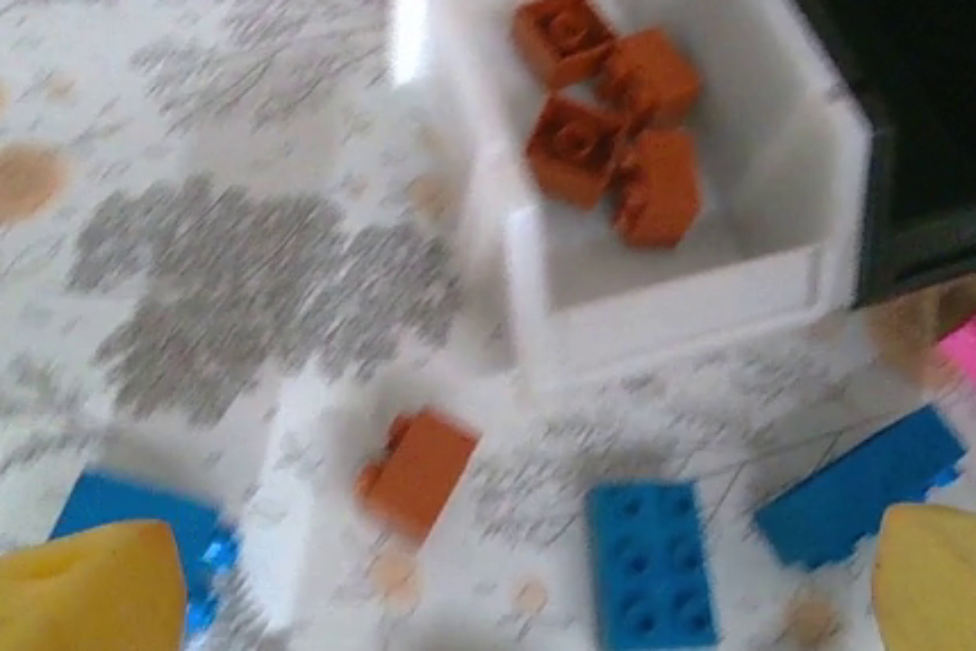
Prompt: Reading the image from its right edge, does the orange brick @ (656, 215) come later than the small reddish-brown plastic lego brick @ (403, 488)?
Response: no

Prompt: For an observer opposite the camera and looking at it, does the blue brick @ (647, 540) appear to the left of the small reddish-brown plastic lego brick @ (403, 488)?
Response: yes

Prompt: In OpenGL-style texture coordinates with v = 0 at the bottom of the image, which has the smaller v, the orange brick @ (656, 215) or the blue brick @ (647, 540)?
Response: the blue brick

